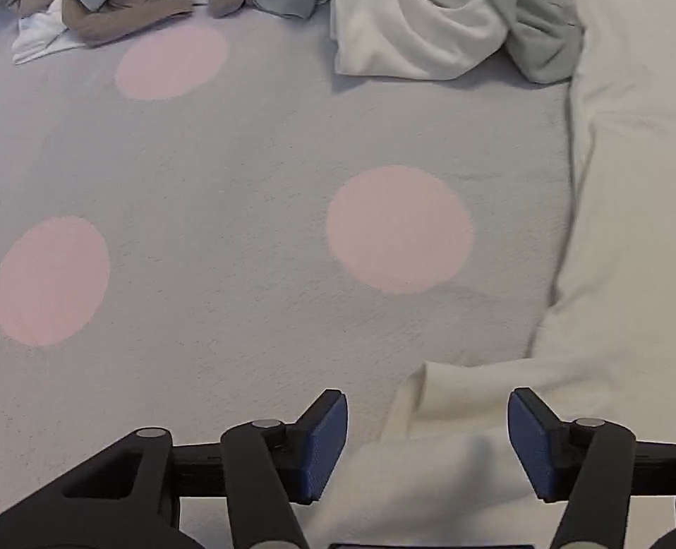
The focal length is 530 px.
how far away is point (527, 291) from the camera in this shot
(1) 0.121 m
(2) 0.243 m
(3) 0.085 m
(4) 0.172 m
2
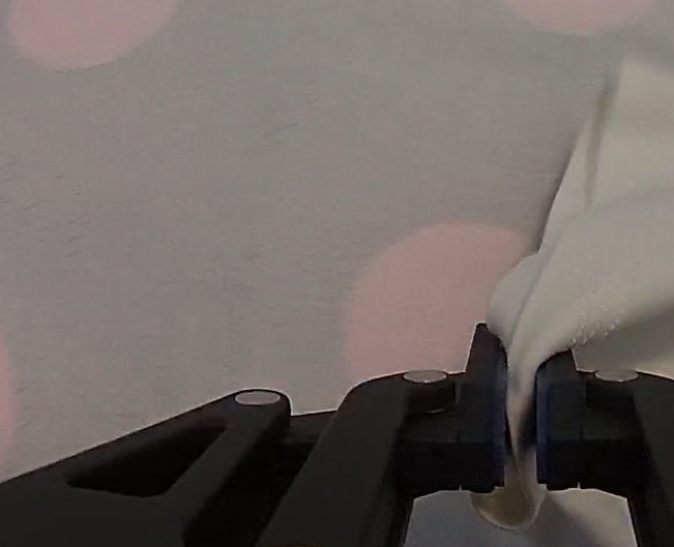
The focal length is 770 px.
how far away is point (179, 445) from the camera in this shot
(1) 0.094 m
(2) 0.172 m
1
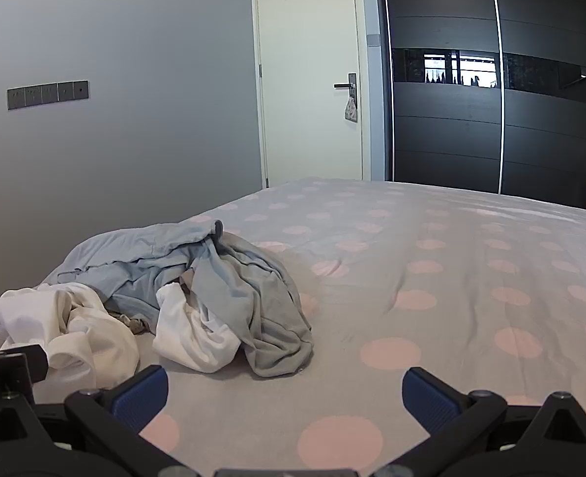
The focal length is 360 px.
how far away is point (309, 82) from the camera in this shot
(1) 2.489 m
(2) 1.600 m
1
